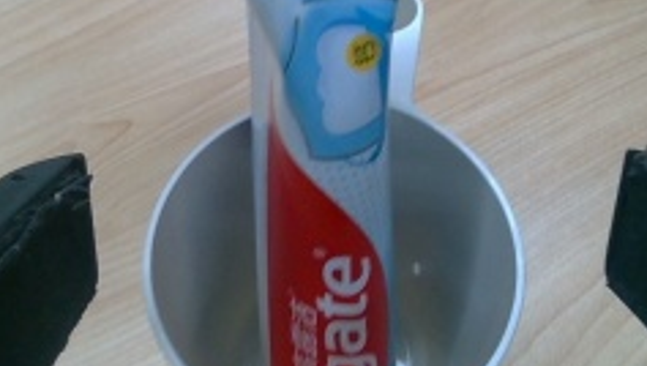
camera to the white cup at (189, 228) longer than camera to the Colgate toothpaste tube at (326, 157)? Yes
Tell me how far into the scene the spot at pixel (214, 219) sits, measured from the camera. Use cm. Approx. 13.9 centimetres
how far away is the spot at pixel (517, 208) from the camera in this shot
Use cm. Approx. 23.3 centimetres
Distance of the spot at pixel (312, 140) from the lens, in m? Approx. 0.095 metres
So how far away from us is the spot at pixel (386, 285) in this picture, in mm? Approx. 117 millimetres
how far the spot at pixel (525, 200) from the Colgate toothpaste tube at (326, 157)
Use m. Approx. 0.159 metres
